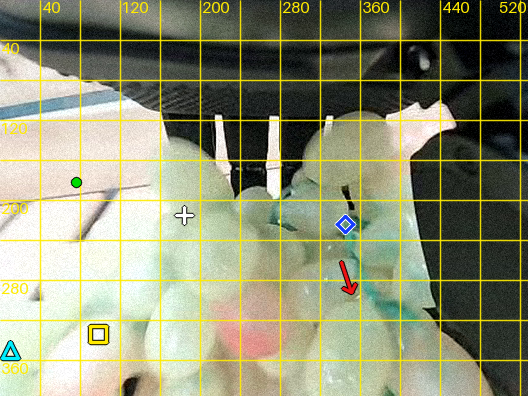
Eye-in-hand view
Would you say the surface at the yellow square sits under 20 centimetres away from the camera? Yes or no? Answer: Yes.
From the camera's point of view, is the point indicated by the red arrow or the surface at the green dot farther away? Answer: The surface at the green dot.
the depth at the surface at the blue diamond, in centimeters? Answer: 11.1 centimetres.
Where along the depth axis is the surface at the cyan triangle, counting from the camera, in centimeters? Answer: 11.9 centimetres.
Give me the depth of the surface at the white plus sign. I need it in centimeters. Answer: 10.3 centimetres.
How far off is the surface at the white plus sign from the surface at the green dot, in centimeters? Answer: 20.7 centimetres.
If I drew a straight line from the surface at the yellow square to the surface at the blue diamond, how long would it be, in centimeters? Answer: 8.3 centimetres.
